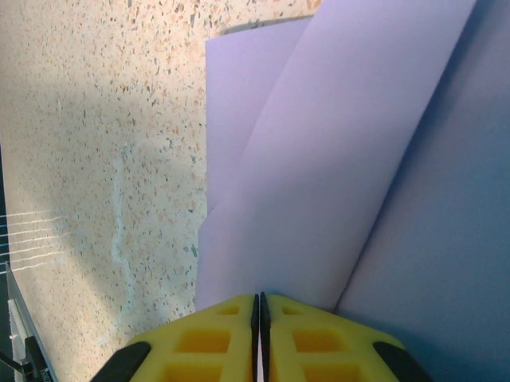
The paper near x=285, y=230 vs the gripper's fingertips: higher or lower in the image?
Higher.
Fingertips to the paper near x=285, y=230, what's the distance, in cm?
2.7 cm.
